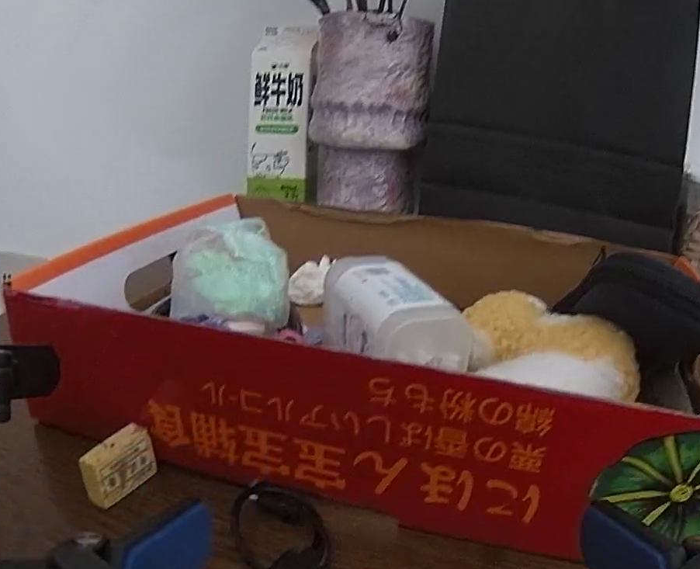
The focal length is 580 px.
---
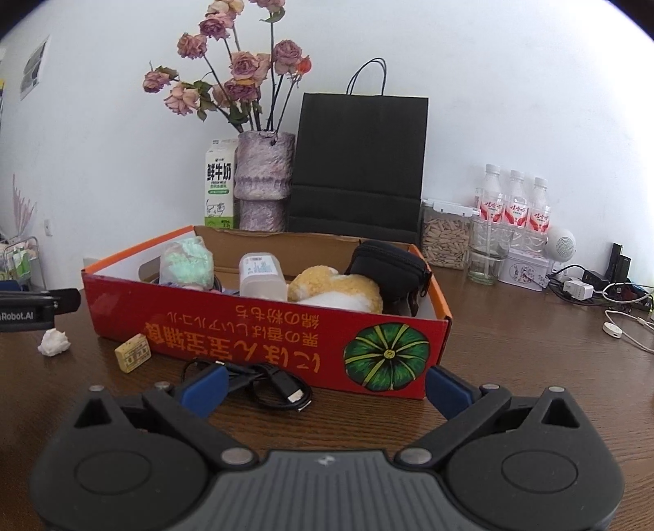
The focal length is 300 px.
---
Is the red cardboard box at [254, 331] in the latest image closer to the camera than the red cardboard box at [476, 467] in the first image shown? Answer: No.
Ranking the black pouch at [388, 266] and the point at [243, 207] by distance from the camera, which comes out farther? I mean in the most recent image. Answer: The point at [243, 207].
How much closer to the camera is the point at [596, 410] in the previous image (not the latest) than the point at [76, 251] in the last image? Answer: 82.7 centimetres.
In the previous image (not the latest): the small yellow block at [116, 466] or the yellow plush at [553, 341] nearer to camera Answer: The small yellow block.
